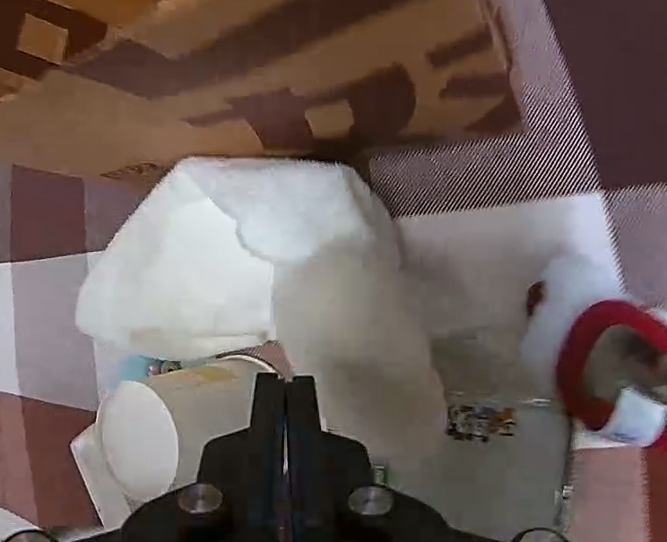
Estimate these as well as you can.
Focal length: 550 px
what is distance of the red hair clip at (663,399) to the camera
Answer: about 0.155m
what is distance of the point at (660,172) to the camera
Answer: about 0.196m
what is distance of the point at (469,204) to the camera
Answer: about 0.243m
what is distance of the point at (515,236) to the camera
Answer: about 0.230m
